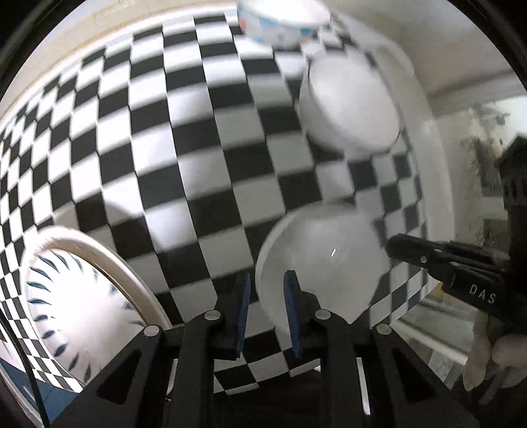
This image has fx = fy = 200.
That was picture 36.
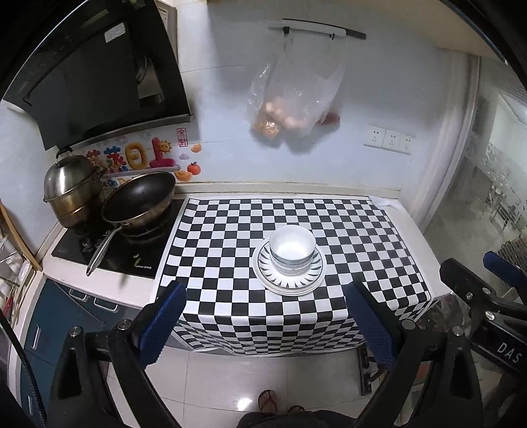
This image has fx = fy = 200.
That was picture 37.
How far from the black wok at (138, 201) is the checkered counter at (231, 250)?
54.1 cm
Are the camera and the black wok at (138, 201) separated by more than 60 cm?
yes
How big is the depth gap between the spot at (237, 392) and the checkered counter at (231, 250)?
24.7 cm
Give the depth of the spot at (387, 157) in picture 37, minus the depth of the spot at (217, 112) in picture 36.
58.6 cm
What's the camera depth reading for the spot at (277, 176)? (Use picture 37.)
90.4 cm
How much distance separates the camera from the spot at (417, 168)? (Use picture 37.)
77.3 cm
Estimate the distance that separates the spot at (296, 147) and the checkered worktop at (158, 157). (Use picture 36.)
14.4 cm
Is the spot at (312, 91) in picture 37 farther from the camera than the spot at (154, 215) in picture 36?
yes
